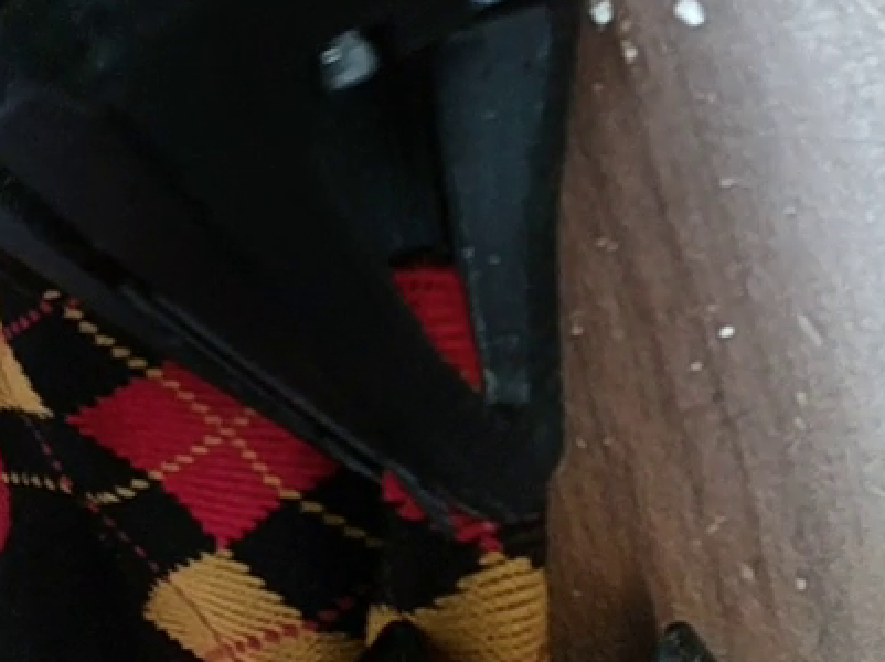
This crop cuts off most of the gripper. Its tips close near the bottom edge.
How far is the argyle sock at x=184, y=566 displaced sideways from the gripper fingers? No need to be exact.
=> Left by 2 in
